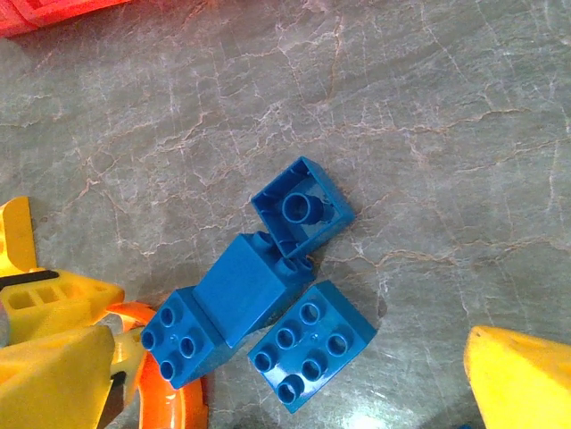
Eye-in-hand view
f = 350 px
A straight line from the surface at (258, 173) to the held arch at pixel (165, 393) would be 0.126 m long.
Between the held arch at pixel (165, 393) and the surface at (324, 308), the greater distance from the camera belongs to the held arch at pixel (165, 393).
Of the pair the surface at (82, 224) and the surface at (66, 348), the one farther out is the surface at (82, 224).
